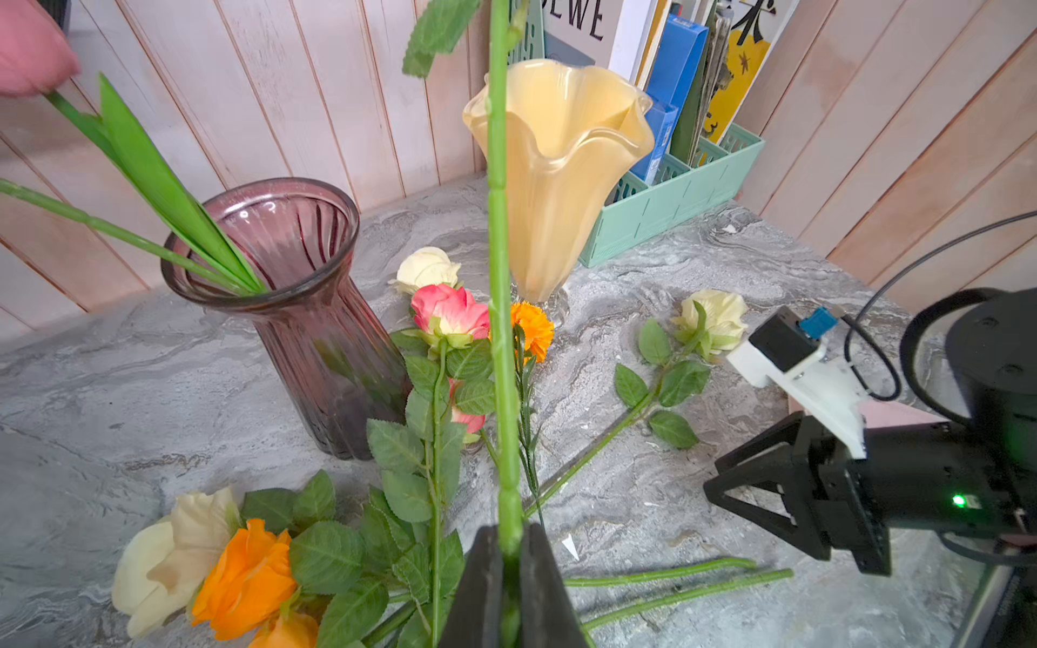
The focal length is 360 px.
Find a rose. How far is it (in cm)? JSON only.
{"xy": [250, 584], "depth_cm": 23.6}
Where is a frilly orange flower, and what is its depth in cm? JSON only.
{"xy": [527, 316], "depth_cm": 38.1}
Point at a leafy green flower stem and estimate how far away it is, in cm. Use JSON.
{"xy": [768, 576], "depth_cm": 29.4}
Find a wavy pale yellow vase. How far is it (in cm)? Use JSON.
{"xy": [574, 158], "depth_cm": 24.7}
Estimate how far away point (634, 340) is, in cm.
43.4
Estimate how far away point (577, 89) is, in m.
0.316
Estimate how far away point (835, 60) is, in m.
0.485
